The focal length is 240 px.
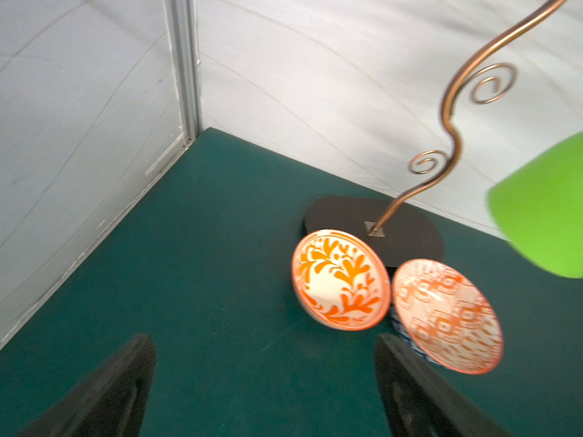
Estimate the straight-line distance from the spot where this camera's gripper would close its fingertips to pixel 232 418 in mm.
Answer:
199

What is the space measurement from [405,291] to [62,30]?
448mm

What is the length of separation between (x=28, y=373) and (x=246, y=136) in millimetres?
405

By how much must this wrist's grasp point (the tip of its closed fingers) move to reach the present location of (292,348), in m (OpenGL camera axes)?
(0.010, -0.091, -0.188)

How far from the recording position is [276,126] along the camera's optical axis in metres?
0.416

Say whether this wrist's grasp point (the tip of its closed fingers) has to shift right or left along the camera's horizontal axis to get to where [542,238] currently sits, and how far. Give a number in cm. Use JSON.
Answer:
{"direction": "right", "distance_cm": 16.8}

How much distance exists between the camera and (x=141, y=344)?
0.280 ft

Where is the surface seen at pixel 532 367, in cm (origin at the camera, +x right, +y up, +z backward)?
(29.2, -17.1, -33.8)

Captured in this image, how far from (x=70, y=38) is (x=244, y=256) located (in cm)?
28.9

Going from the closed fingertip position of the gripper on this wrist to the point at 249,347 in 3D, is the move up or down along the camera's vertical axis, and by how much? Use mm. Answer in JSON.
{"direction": "down", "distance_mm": 87}

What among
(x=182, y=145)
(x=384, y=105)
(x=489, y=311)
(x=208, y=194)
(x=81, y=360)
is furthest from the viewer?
(x=182, y=145)

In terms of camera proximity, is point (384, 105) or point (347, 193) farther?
point (347, 193)

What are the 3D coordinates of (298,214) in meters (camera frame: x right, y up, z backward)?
(0.009, 0.006, -0.400)

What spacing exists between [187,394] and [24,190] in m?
0.250

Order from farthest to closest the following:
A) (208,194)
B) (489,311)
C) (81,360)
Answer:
(208,194) → (489,311) → (81,360)

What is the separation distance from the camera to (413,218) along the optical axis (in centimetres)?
42.2

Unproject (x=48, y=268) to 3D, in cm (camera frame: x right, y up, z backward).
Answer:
(-28.6, -5.5, -25.9)

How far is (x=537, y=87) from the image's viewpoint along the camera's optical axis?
30.8cm

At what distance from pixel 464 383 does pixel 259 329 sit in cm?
24.0

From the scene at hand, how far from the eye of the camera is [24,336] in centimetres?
23.2

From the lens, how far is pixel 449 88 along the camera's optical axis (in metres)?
0.206

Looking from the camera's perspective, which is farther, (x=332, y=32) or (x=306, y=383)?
(x=332, y=32)

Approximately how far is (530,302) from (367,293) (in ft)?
0.884

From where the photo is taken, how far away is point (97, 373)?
7.1 centimetres

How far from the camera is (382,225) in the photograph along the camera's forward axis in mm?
394

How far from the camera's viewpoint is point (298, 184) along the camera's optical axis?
0.439m

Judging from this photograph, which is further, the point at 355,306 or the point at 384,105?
the point at 384,105
